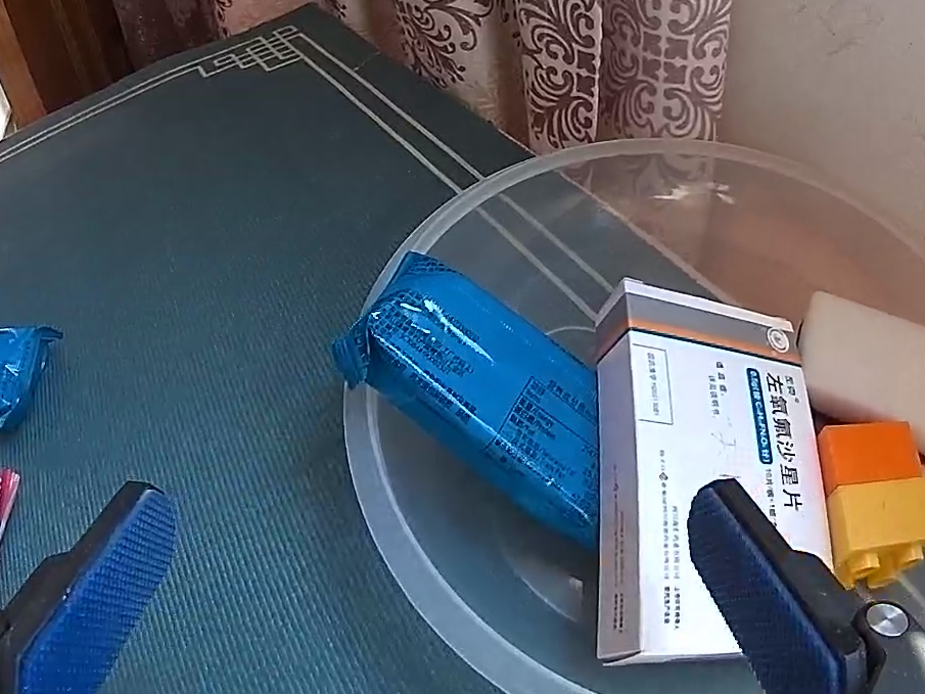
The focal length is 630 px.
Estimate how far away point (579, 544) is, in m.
0.169
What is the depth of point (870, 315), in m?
0.174
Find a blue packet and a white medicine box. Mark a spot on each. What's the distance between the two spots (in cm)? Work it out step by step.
Blue packet: at (444, 353), depth ~ 16.2 cm
White medicine box: at (699, 385), depth ~ 15.7 cm
Offset in the image plane ~ 6.9 cm
Depth offset = 16.2 - 15.7 = 0.5 cm
Distance = sqrt(offset in the image plane**2 + depth offset**2) = sqrt(6.9**2 + 0.5**2) = 6.9 cm
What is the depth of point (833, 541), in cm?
13.5
